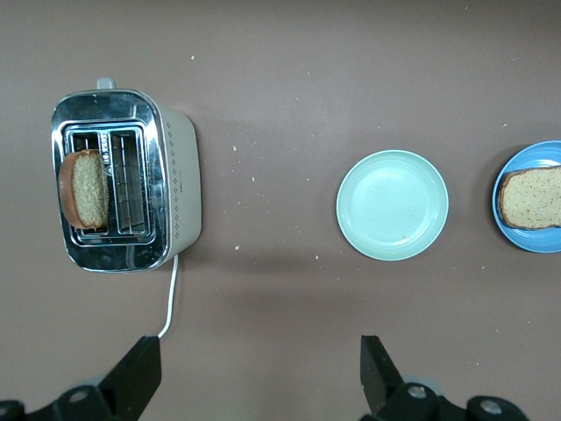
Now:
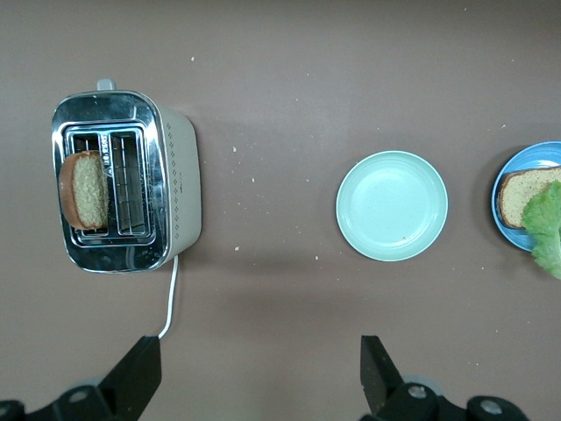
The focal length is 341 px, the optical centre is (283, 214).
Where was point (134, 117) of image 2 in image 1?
[134, 116]
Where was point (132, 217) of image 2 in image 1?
[132, 217]
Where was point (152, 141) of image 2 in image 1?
[152, 140]
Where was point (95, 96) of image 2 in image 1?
[94, 94]
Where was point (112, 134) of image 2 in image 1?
[112, 133]
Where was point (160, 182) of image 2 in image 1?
[160, 181]
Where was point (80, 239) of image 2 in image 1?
[79, 239]
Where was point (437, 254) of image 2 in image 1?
[438, 254]
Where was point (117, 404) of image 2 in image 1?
on the gripper
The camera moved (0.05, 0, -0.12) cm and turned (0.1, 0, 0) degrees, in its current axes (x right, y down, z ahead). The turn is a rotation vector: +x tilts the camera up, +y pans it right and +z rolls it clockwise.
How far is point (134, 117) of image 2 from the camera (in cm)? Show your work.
Match in image 1: (134, 116)
Lens distortion: small
Without the rotation = (134, 116) rotated by (-0.1, 0, 0) degrees = (134, 117)
Disparity in x = 134 - 134 = 0 px, too small to triangulate
Depth by eye ≈ 44.4 cm
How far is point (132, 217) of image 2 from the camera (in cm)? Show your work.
Match in image 1: (132, 217)
Lens distortion: small
Without the rotation = (132, 217) rotated by (-0.1, 0, 0) degrees = (132, 218)
Disparity in y = 218 - 217 = 1 px, too small to triangulate
Depth by eye ≈ 47.6 cm
